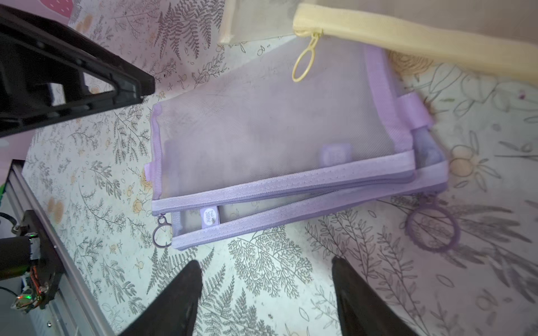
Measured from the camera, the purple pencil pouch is 16.8 cm away.
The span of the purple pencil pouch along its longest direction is 27.5 cm.
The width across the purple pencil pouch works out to 14.7 cm.
